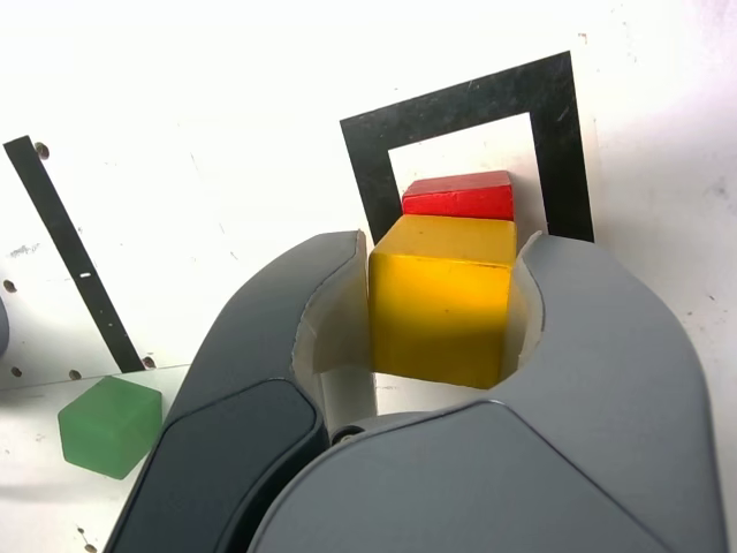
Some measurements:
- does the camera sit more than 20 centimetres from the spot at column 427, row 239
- no
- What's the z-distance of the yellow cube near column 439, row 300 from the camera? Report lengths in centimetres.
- 12 centimetres
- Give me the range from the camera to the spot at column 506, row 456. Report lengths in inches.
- 2 inches
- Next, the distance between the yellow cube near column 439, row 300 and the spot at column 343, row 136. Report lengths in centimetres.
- 11 centimetres
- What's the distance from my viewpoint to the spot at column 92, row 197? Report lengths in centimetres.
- 25 centimetres
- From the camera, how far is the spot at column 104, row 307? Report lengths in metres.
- 0.28 metres
